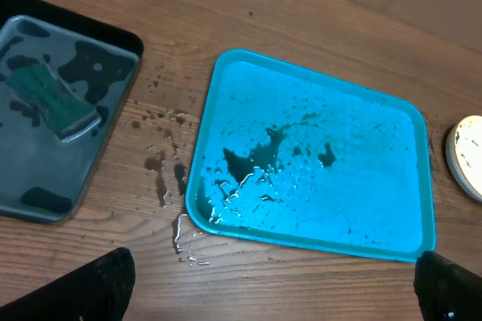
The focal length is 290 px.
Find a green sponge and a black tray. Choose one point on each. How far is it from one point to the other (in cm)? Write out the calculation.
Green sponge: pixel (54, 93), depth ≈ 37.1 cm
Black tray: pixel (15, 191), depth ≈ 33.0 cm
Difference across the image ≈ 12.3 cm
Depth difference = 37.1 − 33.0 = 4.1 cm
Straight-line distance = √(difference across the image² + depth difference²) = √(12.3² + 4.1²) = 13.0 cm
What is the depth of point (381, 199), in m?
0.490
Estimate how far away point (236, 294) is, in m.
0.376
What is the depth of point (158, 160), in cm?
39.7
